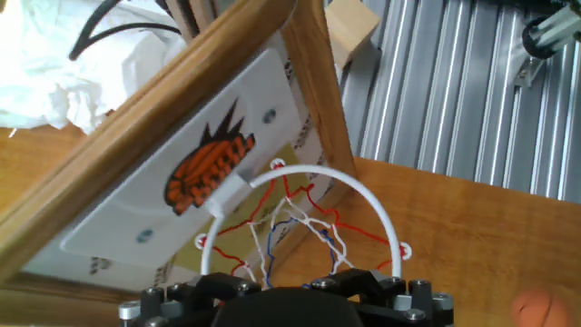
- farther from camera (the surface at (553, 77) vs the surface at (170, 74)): surface at (553, 77)
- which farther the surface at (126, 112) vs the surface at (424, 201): surface at (424, 201)
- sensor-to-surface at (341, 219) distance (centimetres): 52
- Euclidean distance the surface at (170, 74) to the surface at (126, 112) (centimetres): 3
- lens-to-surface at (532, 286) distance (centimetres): 53
